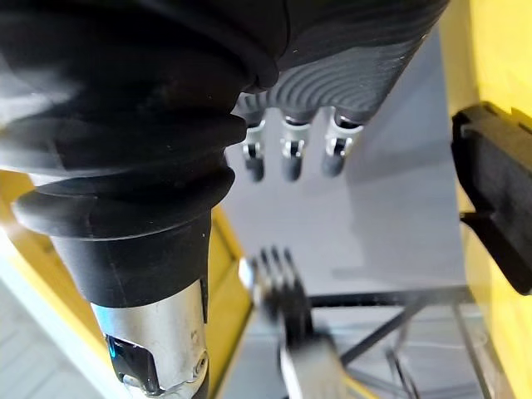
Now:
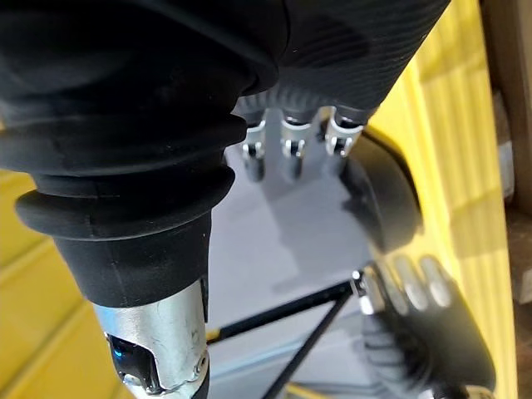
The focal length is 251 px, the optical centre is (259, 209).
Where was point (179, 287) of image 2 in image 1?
on the gripper
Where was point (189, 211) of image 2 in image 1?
on the gripper
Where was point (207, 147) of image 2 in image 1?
on the gripper
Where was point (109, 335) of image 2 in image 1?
on the gripper
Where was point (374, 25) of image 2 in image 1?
on the gripper
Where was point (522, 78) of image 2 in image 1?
out of view
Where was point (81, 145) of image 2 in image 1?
on the gripper
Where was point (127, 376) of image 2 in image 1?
on the gripper
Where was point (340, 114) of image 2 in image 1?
on the gripper
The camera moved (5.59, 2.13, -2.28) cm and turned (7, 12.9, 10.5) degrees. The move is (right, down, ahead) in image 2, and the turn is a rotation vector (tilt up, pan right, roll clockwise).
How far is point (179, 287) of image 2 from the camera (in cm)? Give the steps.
Match in image 1: it moves with the camera, so can't triangulate
Depth ≈ 8.1 cm
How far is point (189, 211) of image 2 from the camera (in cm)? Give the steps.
Match in image 1: it moves with the camera, so can't triangulate
Depth ≈ 6.5 cm
